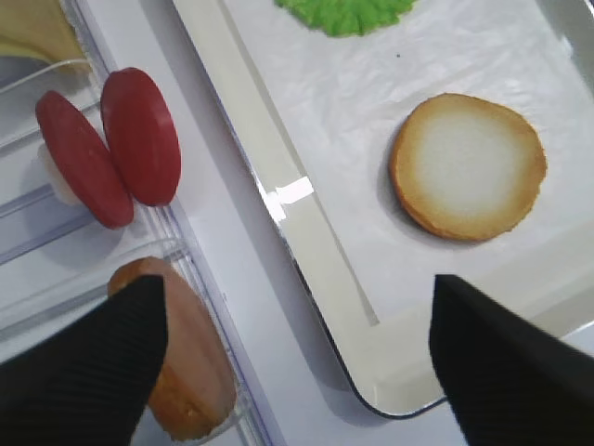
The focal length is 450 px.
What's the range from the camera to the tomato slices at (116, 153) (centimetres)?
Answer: ~28.5 centimetres
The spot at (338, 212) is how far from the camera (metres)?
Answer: ~0.303 metres
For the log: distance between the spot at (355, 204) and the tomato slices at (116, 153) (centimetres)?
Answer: ~15.7 centimetres
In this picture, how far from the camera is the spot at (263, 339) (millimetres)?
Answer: ~295 millimetres
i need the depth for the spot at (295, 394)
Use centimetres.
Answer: ~29.1 centimetres
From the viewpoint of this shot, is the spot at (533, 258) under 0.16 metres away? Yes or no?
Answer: No
